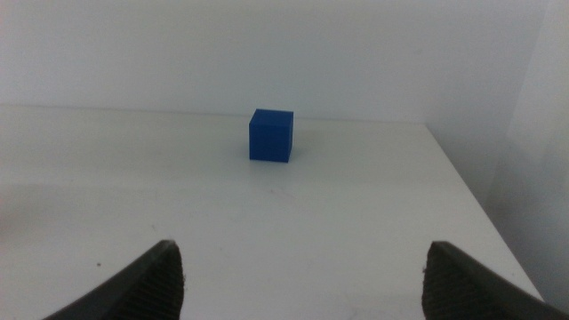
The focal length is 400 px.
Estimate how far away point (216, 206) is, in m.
0.426
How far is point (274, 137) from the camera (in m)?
0.490
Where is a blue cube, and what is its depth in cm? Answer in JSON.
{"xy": [270, 134], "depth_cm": 48.8}
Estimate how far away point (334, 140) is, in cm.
57.9
